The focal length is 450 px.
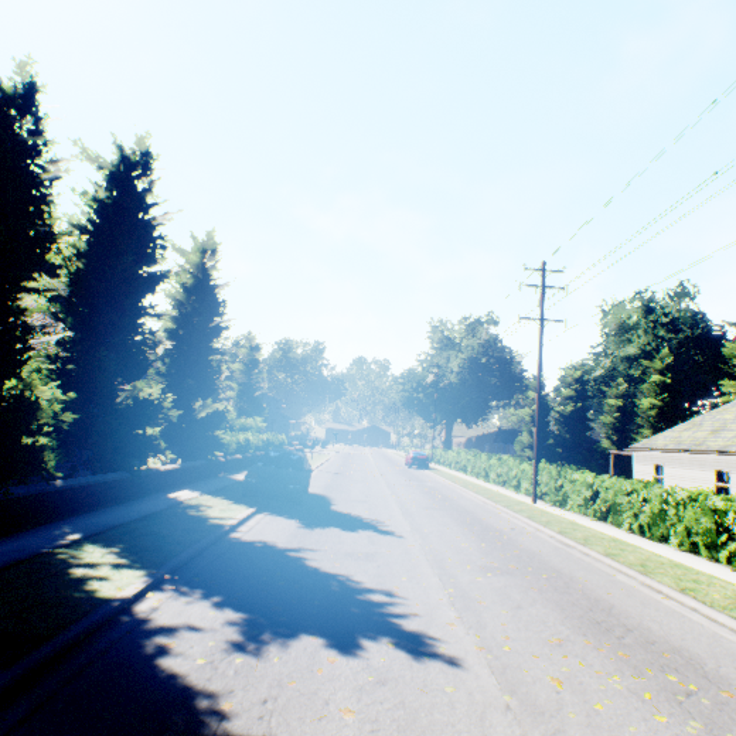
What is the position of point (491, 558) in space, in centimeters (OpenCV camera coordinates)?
(273, 426, 1015)

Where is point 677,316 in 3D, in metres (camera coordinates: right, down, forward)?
(41.96, -6.92, 63.96)

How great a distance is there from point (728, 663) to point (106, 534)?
9891 millimetres

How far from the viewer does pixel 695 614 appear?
777cm

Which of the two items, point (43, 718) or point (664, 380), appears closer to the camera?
point (43, 718)

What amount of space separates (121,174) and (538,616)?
15.1m

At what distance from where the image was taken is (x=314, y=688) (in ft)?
13.8

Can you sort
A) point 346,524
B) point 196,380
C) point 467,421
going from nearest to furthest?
point 346,524 → point 196,380 → point 467,421

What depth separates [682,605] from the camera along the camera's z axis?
8.25 metres

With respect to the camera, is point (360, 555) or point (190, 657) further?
point (360, 555)

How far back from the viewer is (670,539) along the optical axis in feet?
45.2

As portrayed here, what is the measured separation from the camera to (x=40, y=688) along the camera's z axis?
3.72 m

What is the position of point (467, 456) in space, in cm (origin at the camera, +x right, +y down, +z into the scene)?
(816, 739, 3781)

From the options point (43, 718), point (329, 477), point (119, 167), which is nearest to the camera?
point (43, 718)

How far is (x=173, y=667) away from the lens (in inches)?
169

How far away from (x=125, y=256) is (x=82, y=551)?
26.9 ft

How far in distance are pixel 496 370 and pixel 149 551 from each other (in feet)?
224

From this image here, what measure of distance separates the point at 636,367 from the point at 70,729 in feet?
227

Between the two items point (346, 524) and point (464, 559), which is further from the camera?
point (346, 524)

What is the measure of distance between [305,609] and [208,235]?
18.1 meters

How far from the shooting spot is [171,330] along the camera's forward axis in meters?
17.9

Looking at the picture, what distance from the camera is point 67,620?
4.75m

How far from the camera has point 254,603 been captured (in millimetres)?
6087
